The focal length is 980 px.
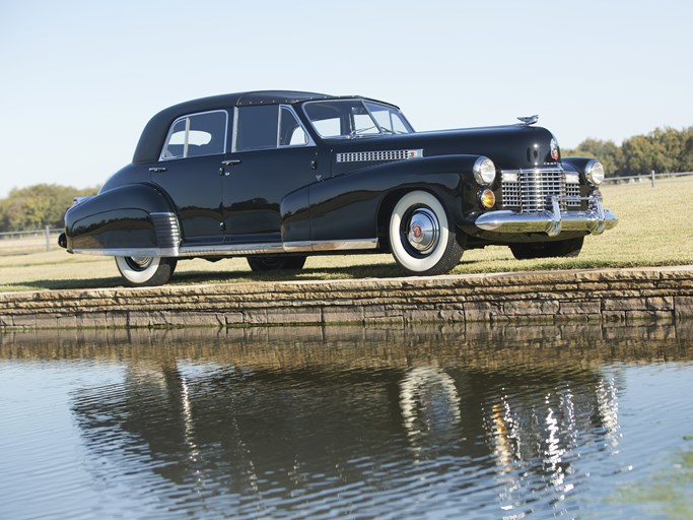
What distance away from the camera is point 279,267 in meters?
13.0

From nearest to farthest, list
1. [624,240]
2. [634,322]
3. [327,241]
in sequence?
[634,322] → [327,241] → [624,240]

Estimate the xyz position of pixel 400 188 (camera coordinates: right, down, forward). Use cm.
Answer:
(51, -68, 933)

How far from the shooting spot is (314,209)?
9.88 meters

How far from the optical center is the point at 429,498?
3.65 meters

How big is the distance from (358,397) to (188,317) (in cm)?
481

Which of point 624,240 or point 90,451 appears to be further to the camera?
point 624,240

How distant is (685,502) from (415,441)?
1.45m

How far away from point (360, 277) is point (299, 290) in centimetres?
124

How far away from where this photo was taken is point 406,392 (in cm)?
582

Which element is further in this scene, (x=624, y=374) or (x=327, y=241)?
(x=327, y=241)

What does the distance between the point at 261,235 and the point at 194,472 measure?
623cm

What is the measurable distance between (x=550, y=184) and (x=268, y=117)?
3.12m

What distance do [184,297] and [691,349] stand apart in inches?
216

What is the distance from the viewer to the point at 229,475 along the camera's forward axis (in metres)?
4.24

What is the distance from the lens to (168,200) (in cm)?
1110

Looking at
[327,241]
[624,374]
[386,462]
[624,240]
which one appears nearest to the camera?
[386,462]

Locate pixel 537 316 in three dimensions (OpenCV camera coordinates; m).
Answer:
(1.65, 0.49, 8.48)

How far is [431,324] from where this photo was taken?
8.88m

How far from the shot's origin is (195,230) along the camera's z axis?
10.9 metres

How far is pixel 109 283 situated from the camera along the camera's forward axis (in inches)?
498

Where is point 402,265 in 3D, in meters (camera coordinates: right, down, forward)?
(0.55, 0.05, 9.56)

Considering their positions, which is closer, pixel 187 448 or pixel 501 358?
pixel 187 448
